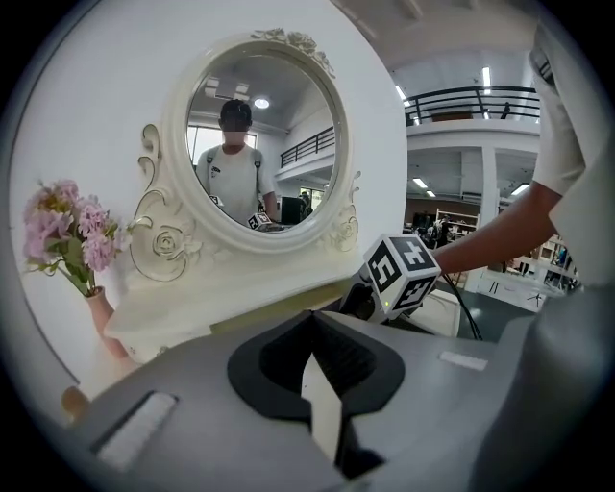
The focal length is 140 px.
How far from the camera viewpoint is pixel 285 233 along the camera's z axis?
37.7 cm

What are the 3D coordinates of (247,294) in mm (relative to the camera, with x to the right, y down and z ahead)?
(-121, 101, 265)

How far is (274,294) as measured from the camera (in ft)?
0.908

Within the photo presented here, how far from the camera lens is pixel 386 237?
0.530ft

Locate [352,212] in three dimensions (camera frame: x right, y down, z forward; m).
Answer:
(0.160, -0.113, 0.516)

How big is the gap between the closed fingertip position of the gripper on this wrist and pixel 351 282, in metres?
0.170

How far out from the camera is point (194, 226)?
0.240 meters

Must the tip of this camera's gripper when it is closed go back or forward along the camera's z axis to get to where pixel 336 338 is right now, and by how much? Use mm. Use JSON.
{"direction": "back", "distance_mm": 37}

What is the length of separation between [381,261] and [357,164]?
484 mm

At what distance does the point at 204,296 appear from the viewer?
0.234 meters

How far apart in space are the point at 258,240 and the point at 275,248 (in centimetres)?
4.6

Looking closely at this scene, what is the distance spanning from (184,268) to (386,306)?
360mm

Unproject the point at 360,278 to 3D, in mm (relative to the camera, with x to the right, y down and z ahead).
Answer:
(92, 61, 245)

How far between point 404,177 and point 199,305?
1239 millimetres

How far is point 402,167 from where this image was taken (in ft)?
2.713

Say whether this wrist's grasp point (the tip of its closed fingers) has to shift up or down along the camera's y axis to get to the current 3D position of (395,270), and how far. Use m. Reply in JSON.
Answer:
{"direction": "up", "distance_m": 0.024}

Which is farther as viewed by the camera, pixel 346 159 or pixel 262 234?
pixel 346 159

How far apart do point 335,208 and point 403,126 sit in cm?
101.5

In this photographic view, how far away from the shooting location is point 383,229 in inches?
30.44

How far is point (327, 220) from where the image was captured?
434mm

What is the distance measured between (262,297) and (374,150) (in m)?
0.726

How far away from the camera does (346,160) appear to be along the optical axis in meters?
0.439

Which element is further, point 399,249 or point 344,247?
point 344,247

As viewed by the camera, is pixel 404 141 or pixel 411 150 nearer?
pixel 404 141

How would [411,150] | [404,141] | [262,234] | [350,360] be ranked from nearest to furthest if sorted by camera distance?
[350,360] < [262,234] < [404,141] < [411,150]

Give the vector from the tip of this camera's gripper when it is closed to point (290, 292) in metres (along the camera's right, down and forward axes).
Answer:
(-0.046, 0.049, 0.182)

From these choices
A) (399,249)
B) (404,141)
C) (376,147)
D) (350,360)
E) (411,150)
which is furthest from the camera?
(411,150)
